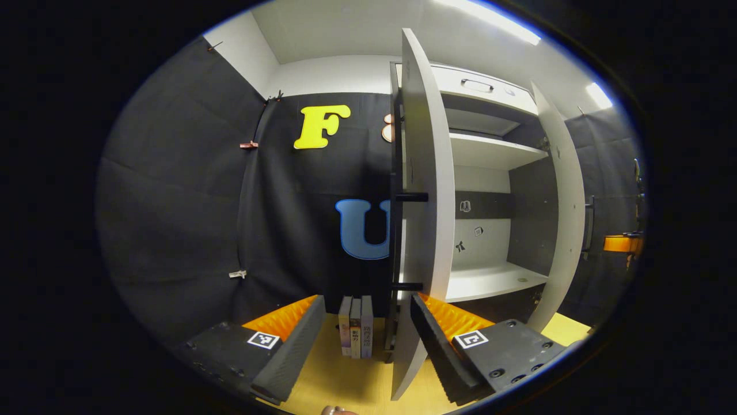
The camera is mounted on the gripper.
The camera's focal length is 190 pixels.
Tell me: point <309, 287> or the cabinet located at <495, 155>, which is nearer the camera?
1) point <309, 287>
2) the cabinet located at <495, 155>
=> 2)
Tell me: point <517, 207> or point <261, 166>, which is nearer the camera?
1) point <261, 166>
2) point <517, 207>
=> 2)
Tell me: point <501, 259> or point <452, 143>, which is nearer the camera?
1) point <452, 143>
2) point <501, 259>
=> 1)
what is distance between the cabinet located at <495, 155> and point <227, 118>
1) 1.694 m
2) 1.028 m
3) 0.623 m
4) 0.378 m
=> 2)
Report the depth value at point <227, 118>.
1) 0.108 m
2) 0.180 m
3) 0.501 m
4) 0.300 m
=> 3)
